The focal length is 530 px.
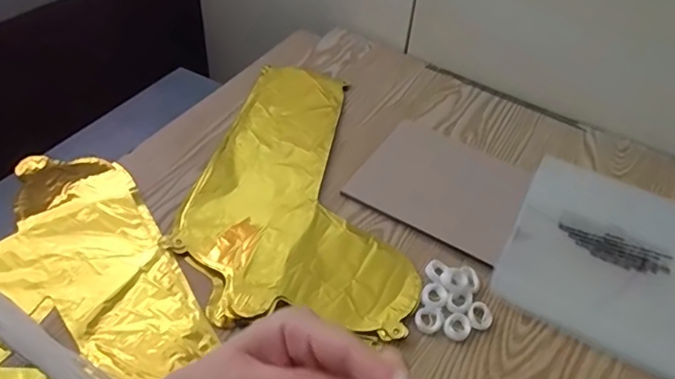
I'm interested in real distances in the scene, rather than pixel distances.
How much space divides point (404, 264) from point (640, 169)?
37.4cm

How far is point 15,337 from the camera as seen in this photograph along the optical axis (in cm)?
45.4

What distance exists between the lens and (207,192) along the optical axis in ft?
1.917

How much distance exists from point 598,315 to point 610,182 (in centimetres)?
18.7

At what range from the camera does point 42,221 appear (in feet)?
1.799

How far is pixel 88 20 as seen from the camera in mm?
940

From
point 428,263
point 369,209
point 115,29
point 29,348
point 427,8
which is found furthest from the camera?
point 115,29

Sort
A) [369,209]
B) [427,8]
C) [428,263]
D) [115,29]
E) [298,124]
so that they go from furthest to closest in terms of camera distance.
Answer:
[115,29], [427,8], [298,124], [369,209], [428,263]

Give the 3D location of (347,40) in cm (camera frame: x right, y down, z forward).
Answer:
(1.6, -24.0, 84.9)

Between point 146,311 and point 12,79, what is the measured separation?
60.0 cm

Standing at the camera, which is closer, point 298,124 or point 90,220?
point 90,220

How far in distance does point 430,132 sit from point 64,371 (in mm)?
497

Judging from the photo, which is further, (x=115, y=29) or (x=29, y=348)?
(x=115, y=29)

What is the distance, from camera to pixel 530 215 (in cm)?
58.6

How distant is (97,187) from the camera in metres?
0.580

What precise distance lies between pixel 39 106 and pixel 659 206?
0.974 metres

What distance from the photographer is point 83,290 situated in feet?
1.610

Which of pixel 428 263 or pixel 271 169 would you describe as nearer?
pixel 428 263

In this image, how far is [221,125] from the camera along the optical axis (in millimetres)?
676

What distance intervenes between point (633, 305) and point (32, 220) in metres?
0.617

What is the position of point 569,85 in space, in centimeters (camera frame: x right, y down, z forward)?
(32.0, -14.5, 72.8)

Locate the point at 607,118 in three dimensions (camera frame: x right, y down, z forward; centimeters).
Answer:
(37.2, -9.8, 72.4)

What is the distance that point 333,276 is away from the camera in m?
0.521
